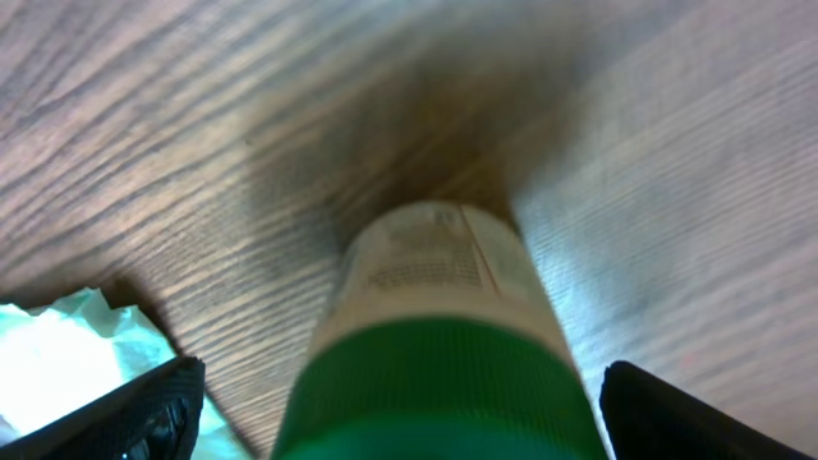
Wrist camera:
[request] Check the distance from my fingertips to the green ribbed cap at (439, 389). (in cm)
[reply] 3.4 cm
